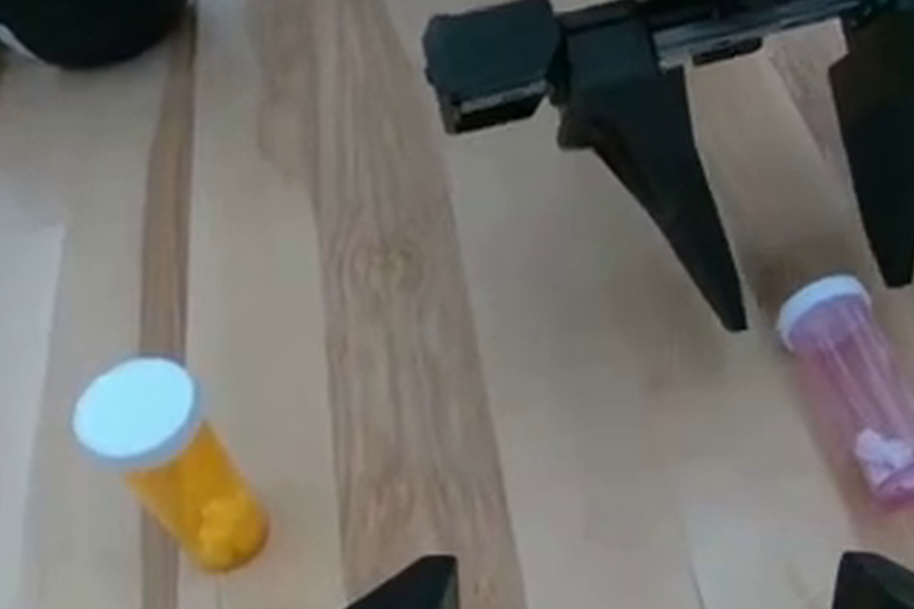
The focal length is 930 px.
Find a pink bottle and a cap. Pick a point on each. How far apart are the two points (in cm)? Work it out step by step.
Pink bottle: pixel (867, 405), depth: about 26.5 cm
Cap: pixel (138, 416), depth: about 20.0 cm
Gap in the image plane: about 17.9 cm
Depth gap = 26.5 - 20.0 = 6.5 cm
Total distance = sqrt(gap in the image plane^2 + depth gap^2) = sqrt(17.9^2 + 6.5^2) = 19.0 cm
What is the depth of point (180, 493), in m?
0.22
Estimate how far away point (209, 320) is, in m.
0.29
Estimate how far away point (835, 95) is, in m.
0.28
